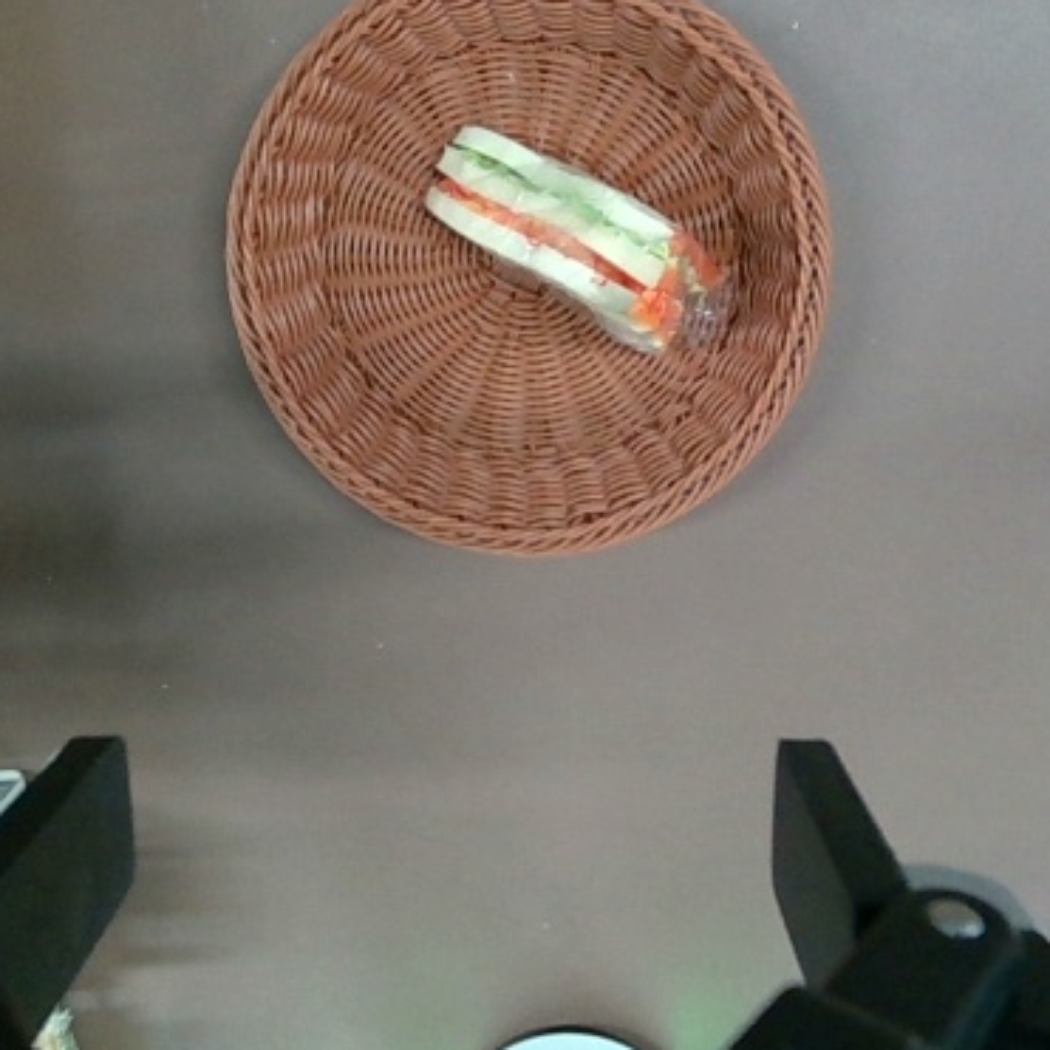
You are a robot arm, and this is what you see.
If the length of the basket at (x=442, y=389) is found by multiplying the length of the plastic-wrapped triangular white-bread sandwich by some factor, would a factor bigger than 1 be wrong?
No

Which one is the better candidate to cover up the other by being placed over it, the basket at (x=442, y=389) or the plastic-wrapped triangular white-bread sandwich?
The basket

